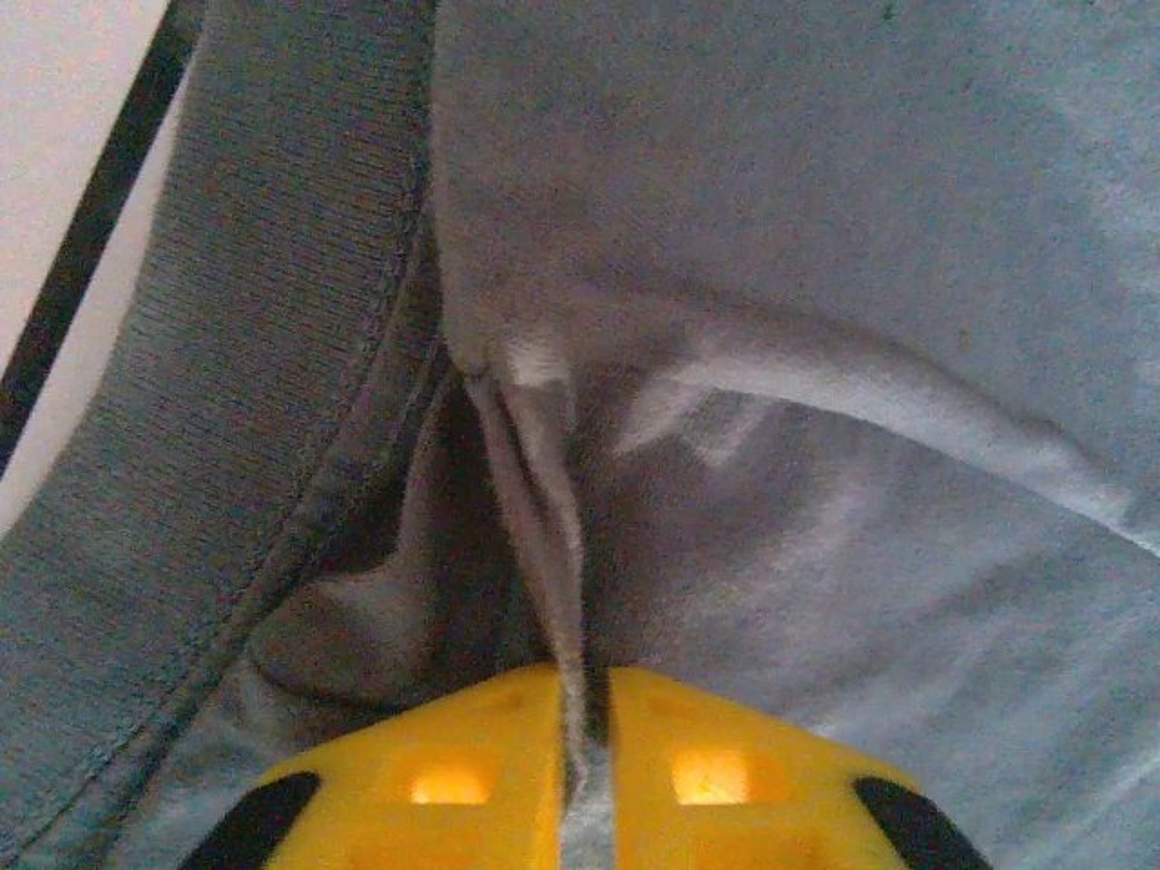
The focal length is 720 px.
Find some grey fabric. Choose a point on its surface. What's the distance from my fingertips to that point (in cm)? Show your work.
Where the fingertips would meet: pixel (587, 700), depth: about 9.4 cm
Grey fabric: pixel (276, 367), depth: about 8.1 cm
Ahead = object depth - fingertip depth = 8.1 - 9.4 = -1.3 cm
Right of the fingertips: about -3.6 cm
Down from the fingertips: about -4.2 cm
Distance = sqrt(ahead^2 + right^2 + down^2) = sqrt((-1.3)^2 + (-3.6)^2 + (-4.2)^2) = 5.7 cm
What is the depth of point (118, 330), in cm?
7.9
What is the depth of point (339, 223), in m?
0.080
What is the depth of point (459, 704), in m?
0.078
